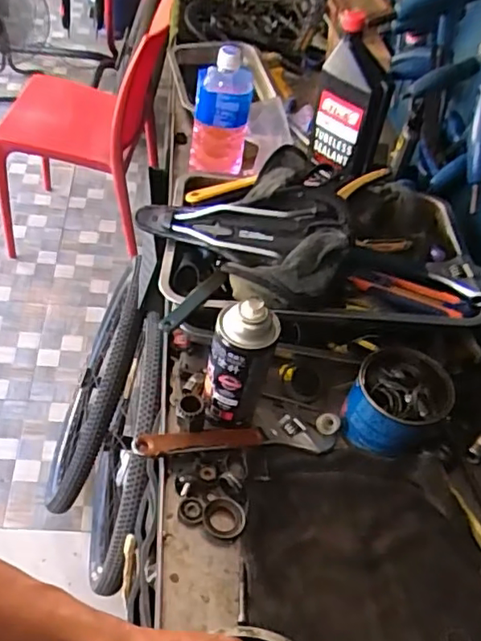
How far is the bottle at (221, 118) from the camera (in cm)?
86.4
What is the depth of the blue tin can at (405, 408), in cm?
65.6
